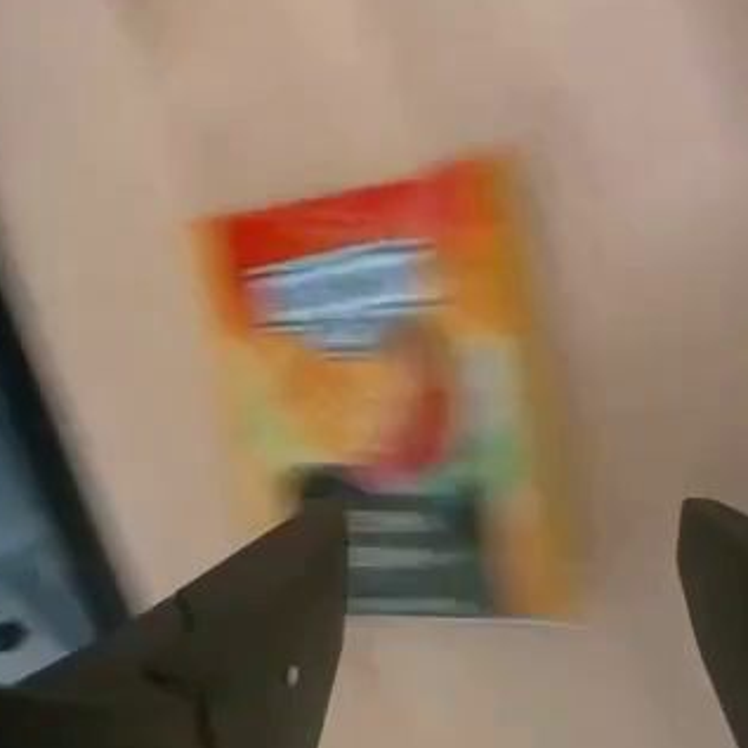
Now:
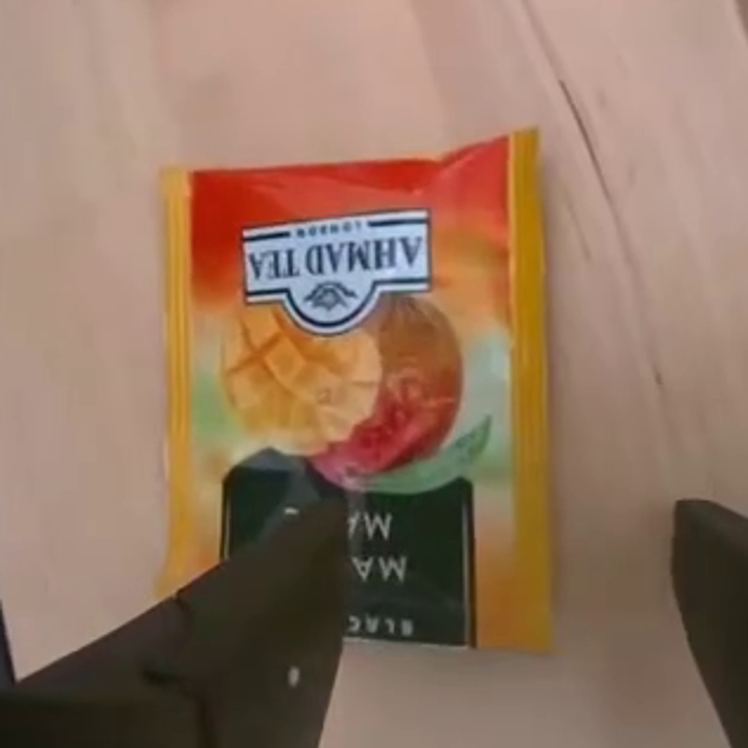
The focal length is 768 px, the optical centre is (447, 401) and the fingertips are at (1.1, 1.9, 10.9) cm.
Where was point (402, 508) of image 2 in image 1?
[426, 507]
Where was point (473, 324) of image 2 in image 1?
[474, 341]
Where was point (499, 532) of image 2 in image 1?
[514, 522]
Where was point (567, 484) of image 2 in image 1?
[576, 475]
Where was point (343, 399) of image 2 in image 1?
[360, 414]
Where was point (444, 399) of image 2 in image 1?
[454, 410]
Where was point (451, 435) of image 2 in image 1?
[462, 440]
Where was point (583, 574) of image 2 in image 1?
[604, 556]
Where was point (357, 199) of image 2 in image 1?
[351, 234]
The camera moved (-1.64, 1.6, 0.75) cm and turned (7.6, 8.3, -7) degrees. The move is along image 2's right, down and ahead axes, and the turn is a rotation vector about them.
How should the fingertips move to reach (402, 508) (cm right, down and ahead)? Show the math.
In image 1: (426, 507)
Lens distortion: small
Without the rotation = (426, 507) rotated by (-7.6, -8.3, 7) degrees = (292, 605)
Shift in x = 292 − 402 = -110 px
Pixels from centre = 292 − 447 = -155 px
Depth = (focal length × move right − pixels from centre × move ahead) / shift = (768 × (-1.64) − (-155) × 0.75) / (-110) = (-1259.52 − (-116.25)) / (-110) = -1143.27 / (-110) = 10.4 cm
Right of the camera = (x − centre x) × depth / focal length = (402 − 447) × 10.4 / 768 = -0.6 cm
Down from the camera = (y − centre y) × depth / focal length = (508 − 401) × 10.4 / 768 = 1.4 cm
Offset = (right, down, depth) − fingertips = (-0.6, 1.4, 10.4) − (1.1, 1.9, 10.9) = (-1.7, -0.5, -0.5) cm
Between the fingers? yes
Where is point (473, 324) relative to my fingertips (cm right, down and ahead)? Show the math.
In image 1: (474, 341)
Lens distortion: small
Without the rotation = (474, 341) rotated by (-7.6, -8.3, 7) degrees = (363, 440)
Shift in y = 440 − 324 = 116 px
Pixels from centre = 440 − 401 = 39 px
Depth = (focal length × move down − pixels from centre × move ahead) / shift = (768 × 1.6 − 39 × 0.75) / 116 = (1228.8 − 29.25) / 116 = 1199.55 / 116 = 10.3 cm
Right of the camera = (x − centre x) × depth / focal length = (473 − 447) × 10.3 / 768 = 0.3 cm
Down from the camera = (y − centre y) × depth / focal length = (324 − 401) × 10.3 / 768 = -1.0 cm
Offset = (right, down, depth) − fingertips = (0.3, -1.0, 10.3) − (1.1, 1.9, 10.9) = (-0.8, -2.9, -0.6) cm
Between the fingers? no
